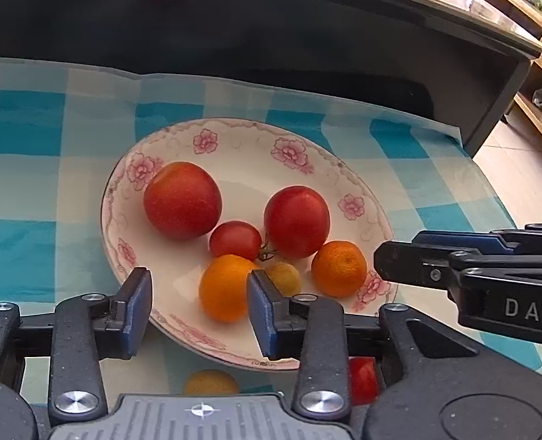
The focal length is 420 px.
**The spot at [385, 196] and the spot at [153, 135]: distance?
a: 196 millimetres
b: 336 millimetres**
a: 196 millimetres

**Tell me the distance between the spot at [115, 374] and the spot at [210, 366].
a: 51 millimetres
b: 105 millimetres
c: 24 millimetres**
a: 51 millimetres

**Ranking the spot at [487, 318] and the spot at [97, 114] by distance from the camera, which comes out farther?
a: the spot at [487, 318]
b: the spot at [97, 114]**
b: the spot at [97, 114]

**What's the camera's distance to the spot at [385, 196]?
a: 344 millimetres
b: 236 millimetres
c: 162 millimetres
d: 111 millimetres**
a: 344 millimetres

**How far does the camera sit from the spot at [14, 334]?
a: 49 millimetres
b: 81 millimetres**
b: 81 millimetres

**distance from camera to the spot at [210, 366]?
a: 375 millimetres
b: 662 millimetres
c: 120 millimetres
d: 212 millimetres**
d: 212 millimetres

